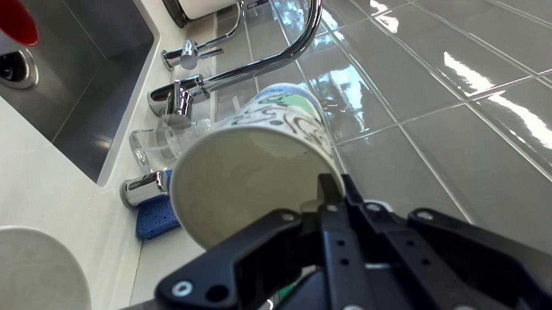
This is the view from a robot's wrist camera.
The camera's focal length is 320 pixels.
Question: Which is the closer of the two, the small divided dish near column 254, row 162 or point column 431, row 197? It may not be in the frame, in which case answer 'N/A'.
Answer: N/A

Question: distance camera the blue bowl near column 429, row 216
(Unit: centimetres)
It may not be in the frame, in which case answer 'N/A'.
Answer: N/A

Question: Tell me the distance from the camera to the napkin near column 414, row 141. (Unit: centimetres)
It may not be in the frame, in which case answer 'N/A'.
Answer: N/A

